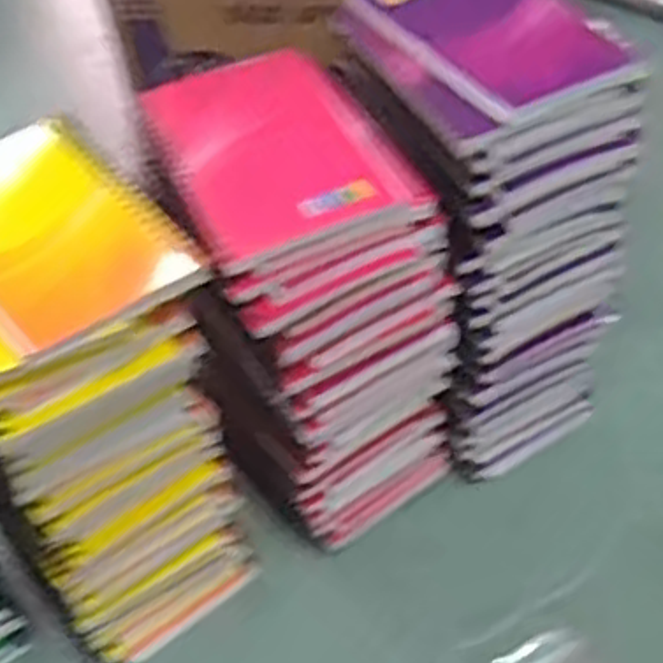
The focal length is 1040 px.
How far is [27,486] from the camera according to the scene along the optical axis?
447 millimetres

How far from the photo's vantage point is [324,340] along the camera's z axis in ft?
1.52

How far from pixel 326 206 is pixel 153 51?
1.541 feet

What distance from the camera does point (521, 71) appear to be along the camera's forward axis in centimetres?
51.8

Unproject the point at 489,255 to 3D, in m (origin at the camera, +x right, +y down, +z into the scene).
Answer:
(0.075, -0.036, 0.495)

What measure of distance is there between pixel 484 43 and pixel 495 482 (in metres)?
0.24

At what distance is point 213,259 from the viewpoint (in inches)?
16.97

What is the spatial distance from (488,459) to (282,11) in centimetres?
37.9

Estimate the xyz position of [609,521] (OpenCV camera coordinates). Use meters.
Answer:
(0.157, 0.107, 0.571)

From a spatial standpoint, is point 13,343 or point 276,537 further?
point 276,537

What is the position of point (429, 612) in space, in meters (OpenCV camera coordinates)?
(0.052, 0.150, 0.541)

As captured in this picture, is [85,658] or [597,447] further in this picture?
[597,447]

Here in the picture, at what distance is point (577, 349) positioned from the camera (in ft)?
1.88

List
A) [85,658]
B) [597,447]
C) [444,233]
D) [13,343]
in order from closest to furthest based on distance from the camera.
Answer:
[13,343] < [444,233] < [85,658] < [597,447]

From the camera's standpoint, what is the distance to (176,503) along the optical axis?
1.653 feet

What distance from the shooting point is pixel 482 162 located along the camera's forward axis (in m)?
0.45

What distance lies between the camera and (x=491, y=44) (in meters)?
0.52

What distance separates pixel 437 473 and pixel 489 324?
0.11 meters

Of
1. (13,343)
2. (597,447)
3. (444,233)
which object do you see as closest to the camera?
(13,343)

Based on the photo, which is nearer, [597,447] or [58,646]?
[58,646]

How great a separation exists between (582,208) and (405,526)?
0.682 feet

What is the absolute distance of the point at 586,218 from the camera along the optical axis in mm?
501

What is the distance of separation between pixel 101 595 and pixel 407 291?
20.7cm
